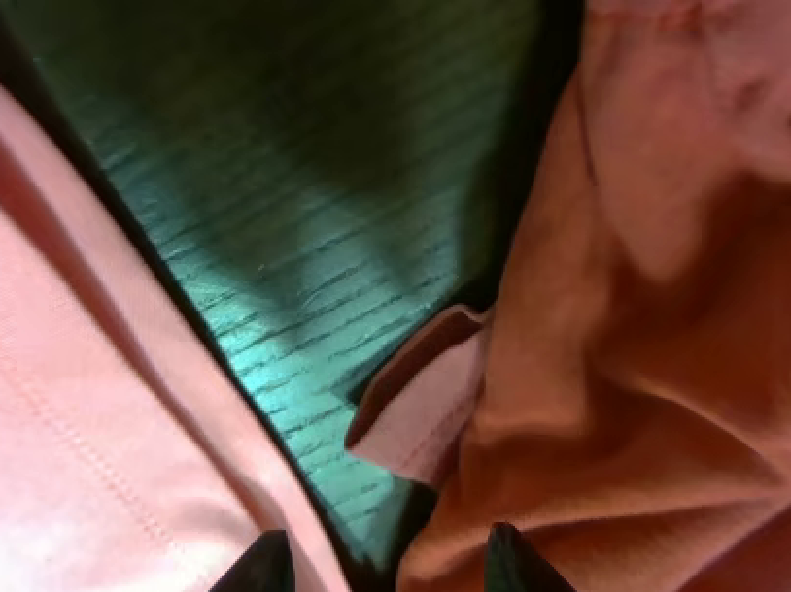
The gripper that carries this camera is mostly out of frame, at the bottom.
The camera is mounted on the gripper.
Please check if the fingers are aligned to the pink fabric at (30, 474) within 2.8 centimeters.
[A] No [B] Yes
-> [A] No
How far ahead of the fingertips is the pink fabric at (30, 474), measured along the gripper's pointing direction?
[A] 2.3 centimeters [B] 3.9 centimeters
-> [A] 2.3 centimeters
